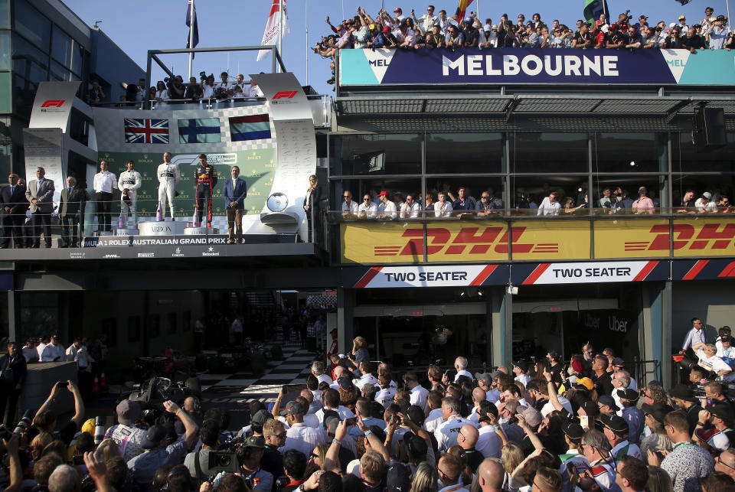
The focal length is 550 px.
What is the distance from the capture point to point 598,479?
14.2ft

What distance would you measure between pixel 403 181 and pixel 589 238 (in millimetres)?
4756

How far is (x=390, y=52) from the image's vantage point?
522 inches

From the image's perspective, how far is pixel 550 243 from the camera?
13.2 meters

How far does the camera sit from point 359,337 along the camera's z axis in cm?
984

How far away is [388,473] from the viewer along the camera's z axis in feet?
13.4

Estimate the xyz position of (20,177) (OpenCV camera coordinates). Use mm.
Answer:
(-8367, -1642, 13258)

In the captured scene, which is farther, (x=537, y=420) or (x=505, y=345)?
(x=505, y=345)

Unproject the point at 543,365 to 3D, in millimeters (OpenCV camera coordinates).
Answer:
(2689, 1820, 8383)

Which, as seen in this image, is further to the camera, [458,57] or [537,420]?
[458,57]

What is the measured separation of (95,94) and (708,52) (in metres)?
16.6

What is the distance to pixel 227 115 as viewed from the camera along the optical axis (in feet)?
47.4

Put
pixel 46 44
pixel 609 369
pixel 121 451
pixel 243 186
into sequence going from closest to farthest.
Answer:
pixel 121 451 < pixel 609 369 < pixel 243 186 < pixel 46 44

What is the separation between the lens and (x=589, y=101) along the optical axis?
1251 centimetres

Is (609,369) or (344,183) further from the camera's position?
(344,183)

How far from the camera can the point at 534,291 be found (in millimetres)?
14586

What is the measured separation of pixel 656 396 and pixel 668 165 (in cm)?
913

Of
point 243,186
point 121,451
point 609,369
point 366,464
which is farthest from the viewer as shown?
point 243,186

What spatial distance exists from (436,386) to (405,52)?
29.0ft

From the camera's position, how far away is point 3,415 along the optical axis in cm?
962

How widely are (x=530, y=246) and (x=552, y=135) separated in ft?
9.54

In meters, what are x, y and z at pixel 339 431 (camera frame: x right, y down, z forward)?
(-0.24, 1.60, 4.73)

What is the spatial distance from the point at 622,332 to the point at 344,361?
8739mm
